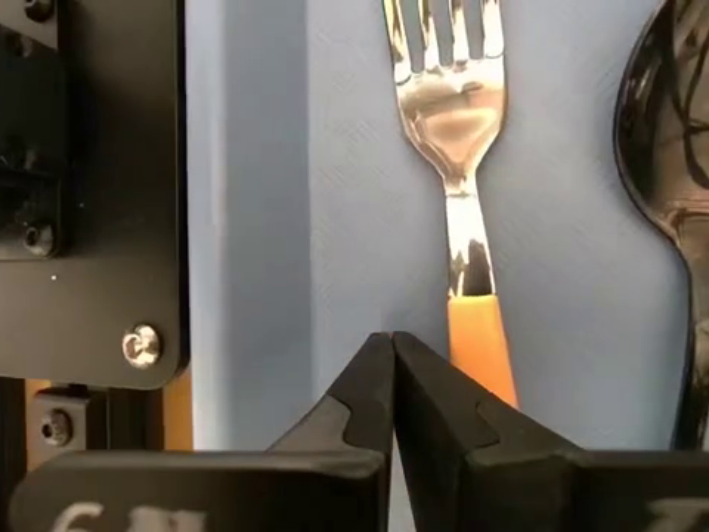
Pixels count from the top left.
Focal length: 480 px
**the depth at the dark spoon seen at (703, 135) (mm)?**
roughly 88 millimeters

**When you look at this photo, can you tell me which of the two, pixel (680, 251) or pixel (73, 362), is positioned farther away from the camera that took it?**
pixel (73, 362)

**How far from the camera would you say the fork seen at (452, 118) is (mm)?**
roughly 102 millimeters

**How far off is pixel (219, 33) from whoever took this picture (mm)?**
roughly 100 millimeters

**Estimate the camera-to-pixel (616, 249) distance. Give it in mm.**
roughly 97 millimeters

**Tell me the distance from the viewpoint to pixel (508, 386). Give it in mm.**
roughly 98 millimeters

